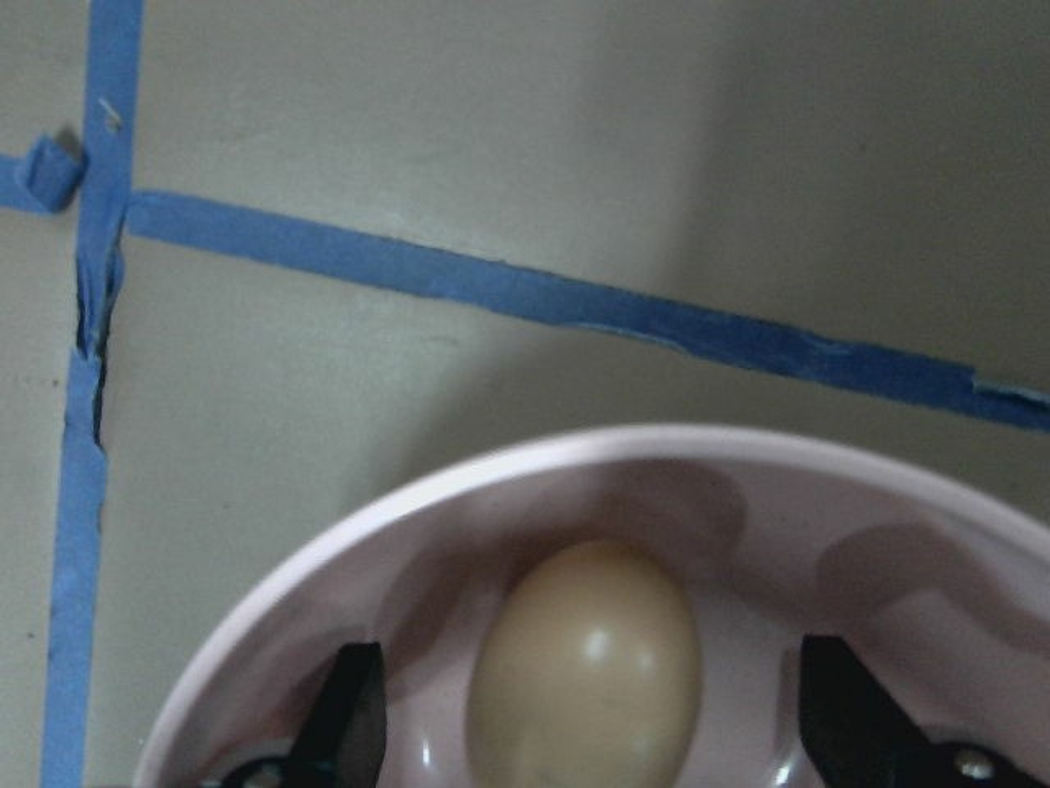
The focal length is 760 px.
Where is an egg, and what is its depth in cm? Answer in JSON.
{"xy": [584, 682], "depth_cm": 12.7}
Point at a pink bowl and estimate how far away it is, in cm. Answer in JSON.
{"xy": [789, 534], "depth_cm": 14.5}
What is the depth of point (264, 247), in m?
0.15
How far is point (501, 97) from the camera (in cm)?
14.1
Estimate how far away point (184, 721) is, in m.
0.16
